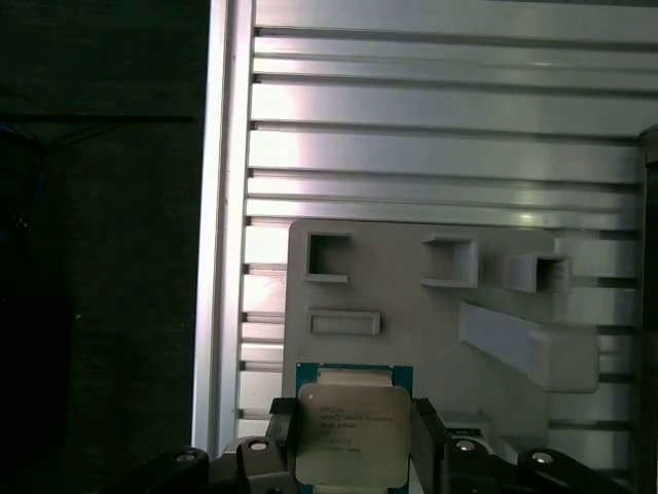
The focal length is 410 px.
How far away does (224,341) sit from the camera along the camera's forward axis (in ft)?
1.103

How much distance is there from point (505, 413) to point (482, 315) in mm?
100

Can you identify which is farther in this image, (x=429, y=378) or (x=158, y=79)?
(x=158, y=79)

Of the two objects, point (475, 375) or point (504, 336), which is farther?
point (475, 375)

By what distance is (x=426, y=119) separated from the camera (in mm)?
339

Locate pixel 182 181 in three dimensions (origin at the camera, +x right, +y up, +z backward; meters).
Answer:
(-0.411, 0.198, -1.159)

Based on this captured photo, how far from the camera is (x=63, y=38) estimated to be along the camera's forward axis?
1.180 m

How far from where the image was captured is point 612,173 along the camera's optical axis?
1.112ft

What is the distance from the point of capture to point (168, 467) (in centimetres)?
9.7

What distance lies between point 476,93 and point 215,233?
9.72 inches

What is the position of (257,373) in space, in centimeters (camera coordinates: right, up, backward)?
(-5.7, -10.0, -33.6)

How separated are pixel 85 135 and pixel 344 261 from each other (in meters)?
1.070

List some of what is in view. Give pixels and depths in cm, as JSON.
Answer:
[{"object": "grey fixture", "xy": [411, 308], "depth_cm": 33.0}, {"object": "slatted table", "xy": [432, 134], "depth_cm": 33.9}, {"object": "cpu", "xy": [353, 437], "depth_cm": 15.1}]

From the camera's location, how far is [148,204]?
1.156 meters

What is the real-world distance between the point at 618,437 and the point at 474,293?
0.171m

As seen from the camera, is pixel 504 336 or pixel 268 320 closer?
pixel 504 336

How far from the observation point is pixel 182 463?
99mm

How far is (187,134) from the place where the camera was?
116.3 cm
